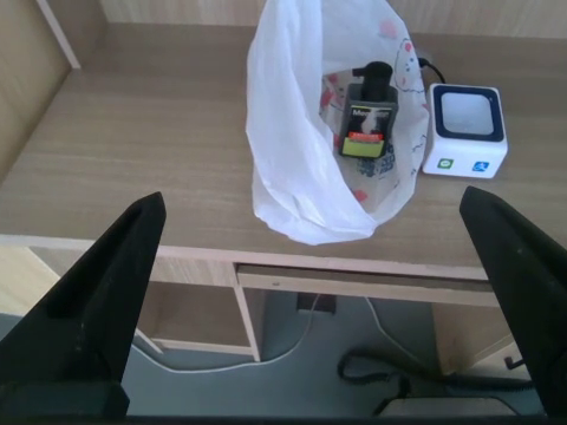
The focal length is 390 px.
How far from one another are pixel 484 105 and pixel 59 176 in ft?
1.880

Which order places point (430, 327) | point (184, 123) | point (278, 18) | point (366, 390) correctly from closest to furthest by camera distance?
point (278, 18) < point (184, 123) < point (366, 390) < point (430, 327)

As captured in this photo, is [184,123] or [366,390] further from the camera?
[366,390]

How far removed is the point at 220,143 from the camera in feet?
1.847

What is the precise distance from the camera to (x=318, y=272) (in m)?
0.551

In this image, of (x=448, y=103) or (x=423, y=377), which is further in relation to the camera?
(x=423, y=377)

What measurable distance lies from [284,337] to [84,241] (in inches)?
29.82

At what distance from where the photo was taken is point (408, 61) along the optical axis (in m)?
0.515

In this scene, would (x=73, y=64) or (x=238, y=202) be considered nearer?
(x=238, y=202)

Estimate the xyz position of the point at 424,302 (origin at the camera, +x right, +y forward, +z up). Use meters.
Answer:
(0.416, 1.178, -0.270)

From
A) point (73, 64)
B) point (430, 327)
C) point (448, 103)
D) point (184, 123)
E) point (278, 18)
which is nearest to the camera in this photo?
point (278, 18)

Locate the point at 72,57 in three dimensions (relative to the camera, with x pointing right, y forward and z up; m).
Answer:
(-0.346, 0.637, 0.254)

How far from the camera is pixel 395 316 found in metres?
1.150

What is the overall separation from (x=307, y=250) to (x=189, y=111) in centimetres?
29.6

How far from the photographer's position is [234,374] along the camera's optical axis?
3.447 feet

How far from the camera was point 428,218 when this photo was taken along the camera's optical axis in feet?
1.637

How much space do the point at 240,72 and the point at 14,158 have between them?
0.372 m

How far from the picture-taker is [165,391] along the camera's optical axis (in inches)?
40.29

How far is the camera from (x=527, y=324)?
0.097 meters

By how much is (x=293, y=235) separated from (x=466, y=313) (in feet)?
2.281

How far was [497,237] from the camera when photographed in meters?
0.111

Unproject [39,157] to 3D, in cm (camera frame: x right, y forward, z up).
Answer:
(-34.2, 54.1, 7.7)

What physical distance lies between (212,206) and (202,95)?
8.70 inches
